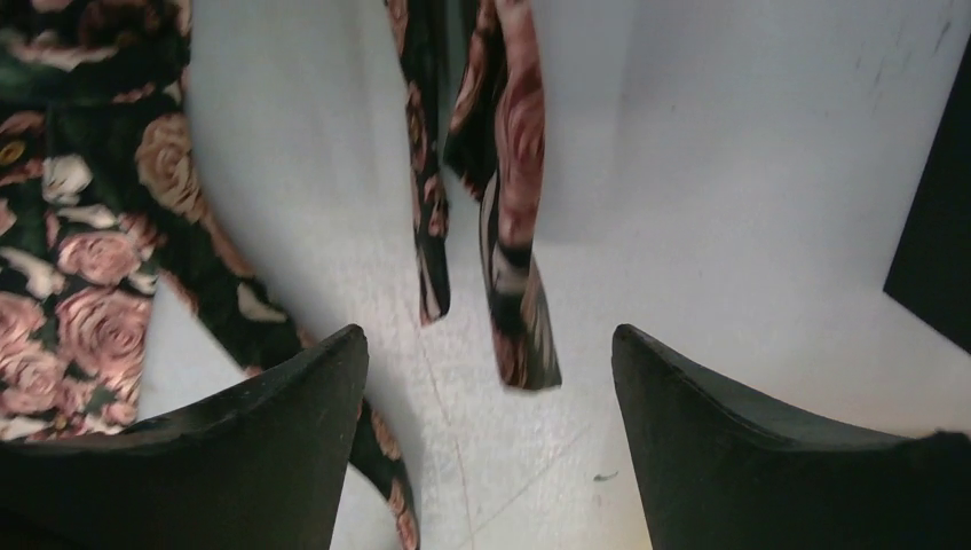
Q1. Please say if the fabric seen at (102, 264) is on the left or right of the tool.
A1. Left.

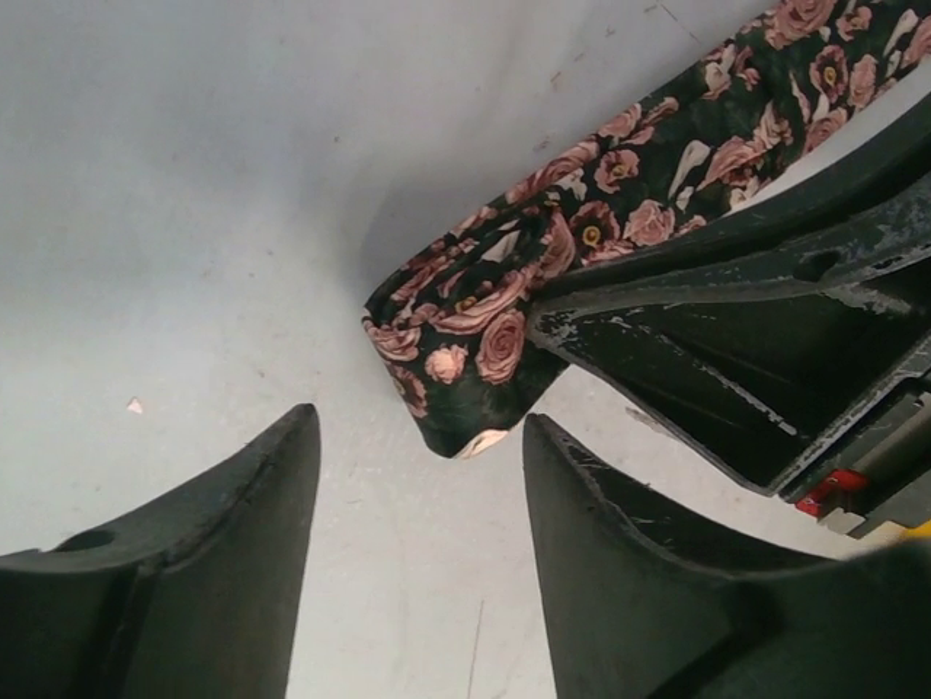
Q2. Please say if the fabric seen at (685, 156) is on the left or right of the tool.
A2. Right.

